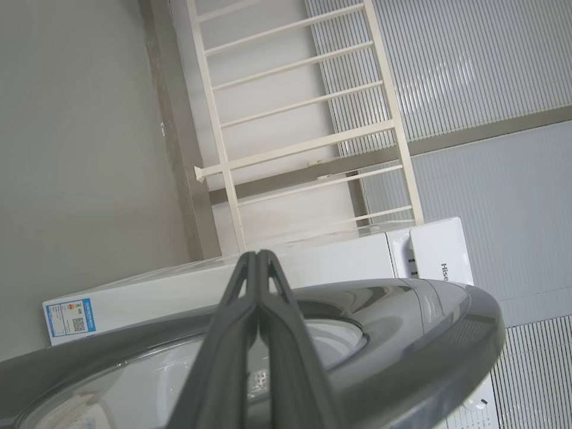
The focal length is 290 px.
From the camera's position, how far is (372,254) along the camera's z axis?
46.6 cm

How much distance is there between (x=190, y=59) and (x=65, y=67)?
2.040 ft

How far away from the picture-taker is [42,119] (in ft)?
1.946

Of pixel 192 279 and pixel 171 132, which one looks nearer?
pixel 192 279

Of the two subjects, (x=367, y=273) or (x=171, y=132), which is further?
(x=171, y=132)

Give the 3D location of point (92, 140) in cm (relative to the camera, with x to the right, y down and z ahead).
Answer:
(-51.2, -19.6, 72.5)

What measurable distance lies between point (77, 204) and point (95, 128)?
0.748 feet

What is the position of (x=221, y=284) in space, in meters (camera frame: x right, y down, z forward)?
(-0.111, 0.120, 0.493)

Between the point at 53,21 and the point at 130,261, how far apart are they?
65.7 cm

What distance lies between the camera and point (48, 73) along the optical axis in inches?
24.60

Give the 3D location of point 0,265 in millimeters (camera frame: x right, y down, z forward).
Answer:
(-504, 91, 467)

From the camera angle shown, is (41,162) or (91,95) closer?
(41,162)

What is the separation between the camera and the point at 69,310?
535mm

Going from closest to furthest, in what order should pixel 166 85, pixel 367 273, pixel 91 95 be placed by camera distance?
pixel 367 273, pixel 91 95, pixel 166 85

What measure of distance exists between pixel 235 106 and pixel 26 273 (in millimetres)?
944

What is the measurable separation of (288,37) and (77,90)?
2.735 ft

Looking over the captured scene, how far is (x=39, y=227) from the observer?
55.3 cm

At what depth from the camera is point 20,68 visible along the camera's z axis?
0.556 meters

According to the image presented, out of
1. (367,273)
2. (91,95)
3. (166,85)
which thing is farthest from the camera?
(166,85)

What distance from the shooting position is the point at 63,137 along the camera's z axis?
0.641 m

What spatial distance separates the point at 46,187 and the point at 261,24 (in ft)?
3.383

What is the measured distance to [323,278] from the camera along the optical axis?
0.472 m

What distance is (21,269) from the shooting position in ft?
1.650
